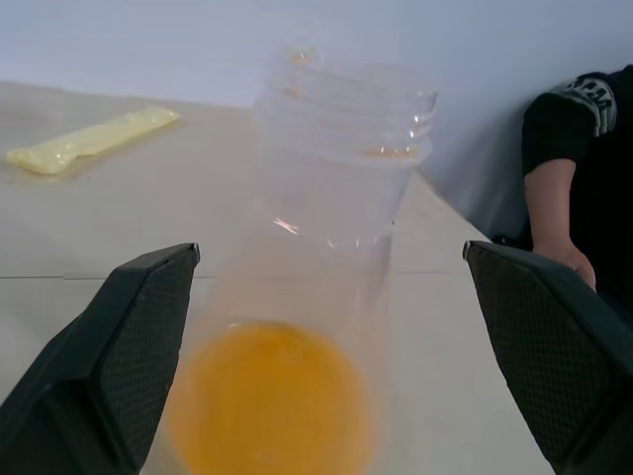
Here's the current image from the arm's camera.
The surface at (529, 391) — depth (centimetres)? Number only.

7.2

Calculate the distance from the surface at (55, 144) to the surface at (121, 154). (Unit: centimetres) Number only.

7.1

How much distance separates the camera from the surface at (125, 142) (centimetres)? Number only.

44.1

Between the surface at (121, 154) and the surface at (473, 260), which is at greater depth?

surface at (121, 154)

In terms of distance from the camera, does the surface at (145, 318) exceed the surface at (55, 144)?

no

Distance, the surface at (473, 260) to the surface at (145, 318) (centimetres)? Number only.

7.5

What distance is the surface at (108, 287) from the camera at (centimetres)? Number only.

6.8

